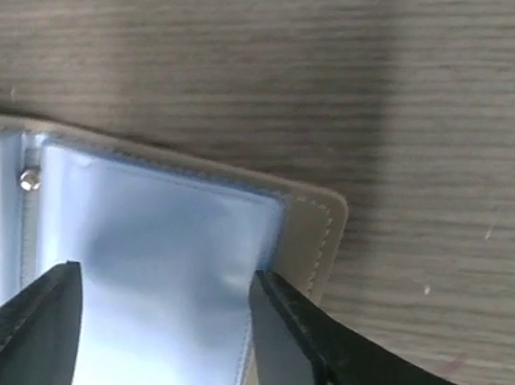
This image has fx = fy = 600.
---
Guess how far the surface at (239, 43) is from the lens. approximately 0.134m
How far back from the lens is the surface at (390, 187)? approximately 0.140m
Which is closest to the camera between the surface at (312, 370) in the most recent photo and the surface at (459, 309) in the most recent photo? the surface at (312, 370) in the most recent photo
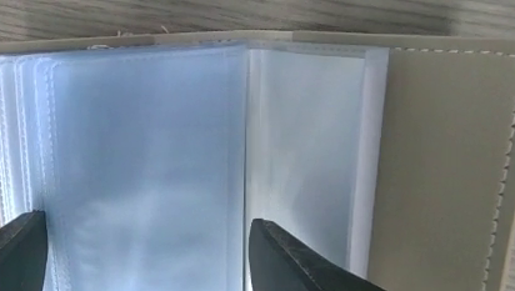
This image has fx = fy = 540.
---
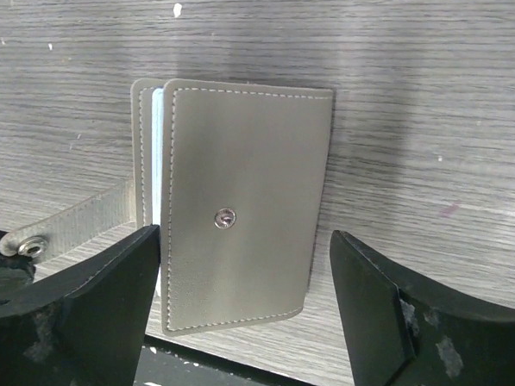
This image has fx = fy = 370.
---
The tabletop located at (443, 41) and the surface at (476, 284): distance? approximately 0.104m
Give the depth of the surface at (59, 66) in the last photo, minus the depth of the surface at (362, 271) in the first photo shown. 0.053m
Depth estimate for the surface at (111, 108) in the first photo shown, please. approximately 0.145m
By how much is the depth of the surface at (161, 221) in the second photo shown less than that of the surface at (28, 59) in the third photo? 0.060m
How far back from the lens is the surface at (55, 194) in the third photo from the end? approximately 0.149m
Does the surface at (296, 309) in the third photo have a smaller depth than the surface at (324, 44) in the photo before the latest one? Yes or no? no
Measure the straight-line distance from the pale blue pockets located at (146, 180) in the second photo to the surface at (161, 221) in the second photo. approximately 0.013m
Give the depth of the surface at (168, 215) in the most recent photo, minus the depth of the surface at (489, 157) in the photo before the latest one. -0.023m
